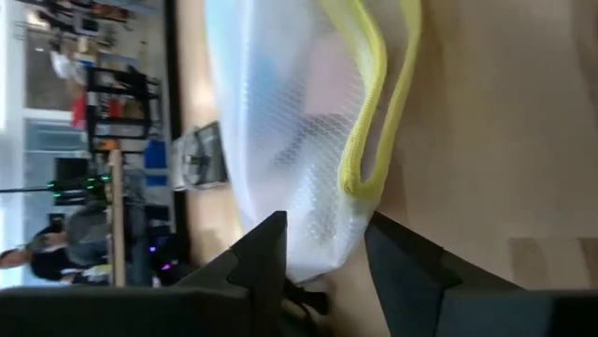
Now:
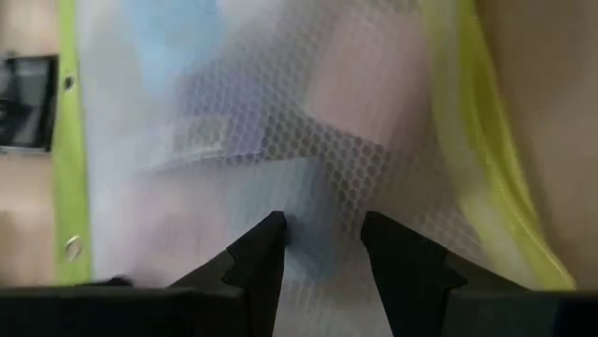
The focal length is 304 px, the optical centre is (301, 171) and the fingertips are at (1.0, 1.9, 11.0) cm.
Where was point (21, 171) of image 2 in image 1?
[212, 199]
